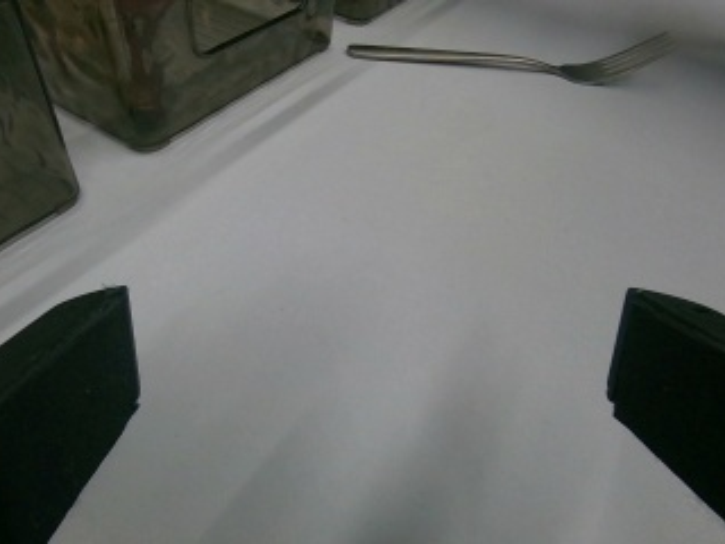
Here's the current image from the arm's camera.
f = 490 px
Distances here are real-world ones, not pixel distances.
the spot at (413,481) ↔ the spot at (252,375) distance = 5.6 centimetres
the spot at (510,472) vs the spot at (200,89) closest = The spot at (510,472)
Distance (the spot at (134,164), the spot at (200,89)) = 4.6 centimetres
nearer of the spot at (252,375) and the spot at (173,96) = The spot at (252,375)
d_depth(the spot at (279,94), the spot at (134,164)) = 5.1 centimetres
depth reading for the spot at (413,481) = 13.8 centimetres
